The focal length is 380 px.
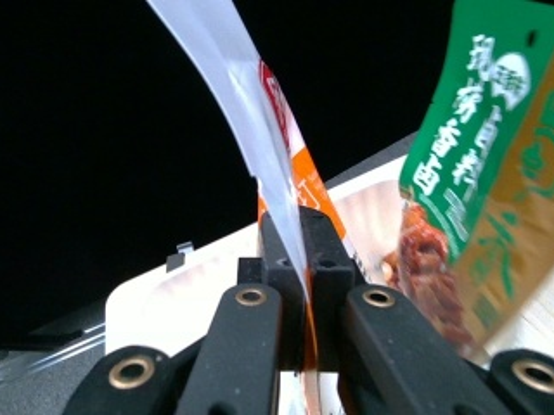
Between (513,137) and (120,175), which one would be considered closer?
(513,137)

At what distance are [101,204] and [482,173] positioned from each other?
87.4 centimetres

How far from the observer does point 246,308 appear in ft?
0.221

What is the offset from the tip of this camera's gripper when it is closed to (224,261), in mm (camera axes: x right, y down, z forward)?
(-44, 37, 187)

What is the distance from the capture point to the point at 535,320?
293 mm

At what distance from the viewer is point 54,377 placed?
1.079m

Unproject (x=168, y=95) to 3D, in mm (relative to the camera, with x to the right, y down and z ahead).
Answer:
(-235, -242, 802)

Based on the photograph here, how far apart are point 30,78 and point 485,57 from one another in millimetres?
796

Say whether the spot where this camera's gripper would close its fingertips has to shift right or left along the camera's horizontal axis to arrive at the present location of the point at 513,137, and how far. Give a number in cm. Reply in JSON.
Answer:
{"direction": "right", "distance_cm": 10.7}

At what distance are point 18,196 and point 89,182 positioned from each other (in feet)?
0.520

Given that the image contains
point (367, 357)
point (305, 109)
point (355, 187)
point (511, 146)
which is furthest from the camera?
point (305, 109)

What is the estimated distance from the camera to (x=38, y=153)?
2.571 ft

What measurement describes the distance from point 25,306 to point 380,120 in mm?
1097

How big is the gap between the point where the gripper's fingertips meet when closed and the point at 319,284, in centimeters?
3.8

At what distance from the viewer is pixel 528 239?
0.165 m

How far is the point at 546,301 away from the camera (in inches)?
11.86

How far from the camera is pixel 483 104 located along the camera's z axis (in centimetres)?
20.7

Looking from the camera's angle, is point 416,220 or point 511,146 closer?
point 511,146

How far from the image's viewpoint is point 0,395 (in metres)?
1.077

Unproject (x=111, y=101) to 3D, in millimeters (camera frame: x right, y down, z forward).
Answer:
(-349, -225, 772)

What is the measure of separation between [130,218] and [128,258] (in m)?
0.133

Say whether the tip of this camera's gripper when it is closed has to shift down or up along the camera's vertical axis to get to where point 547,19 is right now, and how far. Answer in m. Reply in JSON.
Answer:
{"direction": "up", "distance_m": 0.081}

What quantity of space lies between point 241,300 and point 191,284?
24.3cm

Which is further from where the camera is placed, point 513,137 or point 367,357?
point 513,137

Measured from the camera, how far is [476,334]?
19.7 centimetres

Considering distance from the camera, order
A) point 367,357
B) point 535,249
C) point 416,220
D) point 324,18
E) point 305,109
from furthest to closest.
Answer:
point 305,109, point 324,18, point 416,220, point 535,249, point 367,357

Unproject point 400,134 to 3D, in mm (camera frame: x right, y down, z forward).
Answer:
(347, -207, 1082)
